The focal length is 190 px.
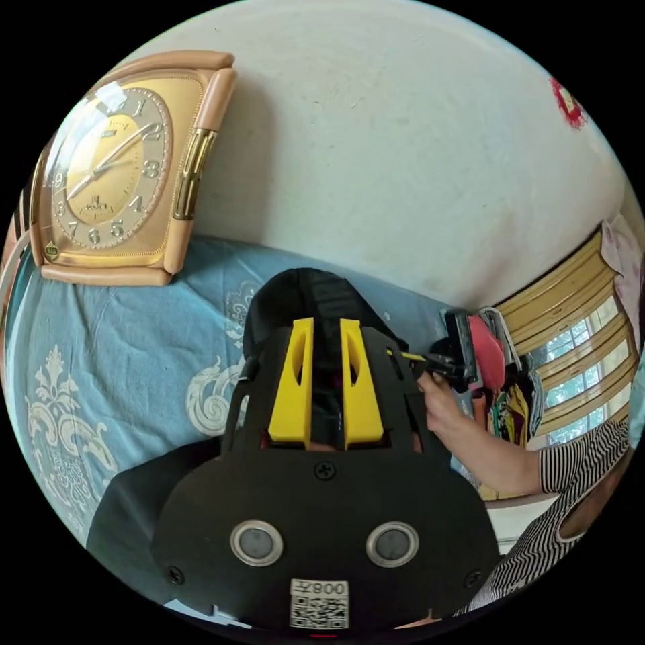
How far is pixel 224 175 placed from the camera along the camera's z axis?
0.869ft

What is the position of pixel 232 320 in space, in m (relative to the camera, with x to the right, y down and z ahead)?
(-0.182, -0.015, 0.338)

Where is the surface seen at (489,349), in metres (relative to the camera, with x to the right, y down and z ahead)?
(0.763, 0.099, 0.690)

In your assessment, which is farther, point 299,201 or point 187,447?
point 299,201

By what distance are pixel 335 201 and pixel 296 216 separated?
0.322 feet

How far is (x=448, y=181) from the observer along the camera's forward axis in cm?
33.1

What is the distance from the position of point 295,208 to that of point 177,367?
404 mm

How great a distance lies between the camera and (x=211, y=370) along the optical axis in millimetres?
287

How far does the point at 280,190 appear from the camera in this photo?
33.0cm

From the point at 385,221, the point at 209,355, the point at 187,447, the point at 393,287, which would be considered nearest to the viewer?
the point at 187,447

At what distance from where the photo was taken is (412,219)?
44.7cm

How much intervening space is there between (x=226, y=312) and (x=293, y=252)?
0.860ft

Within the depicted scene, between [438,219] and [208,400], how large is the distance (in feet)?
2.335

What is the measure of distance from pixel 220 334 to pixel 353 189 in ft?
1.355

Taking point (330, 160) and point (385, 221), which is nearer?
point (330, 160)

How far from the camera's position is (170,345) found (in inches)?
10.23

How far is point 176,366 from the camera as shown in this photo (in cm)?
25.5

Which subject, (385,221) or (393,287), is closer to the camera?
(385,221)

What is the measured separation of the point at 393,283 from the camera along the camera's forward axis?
714 mm

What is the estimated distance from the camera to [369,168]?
0.310m

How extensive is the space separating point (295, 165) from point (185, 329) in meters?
0.374

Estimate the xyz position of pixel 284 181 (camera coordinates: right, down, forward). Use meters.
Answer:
(-0.088, -0.301, 0.313)

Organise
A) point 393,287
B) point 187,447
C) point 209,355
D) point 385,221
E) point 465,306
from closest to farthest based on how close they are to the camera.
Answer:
point 187,447
point 209,355
point 385,221
point 393,287
point 465,306
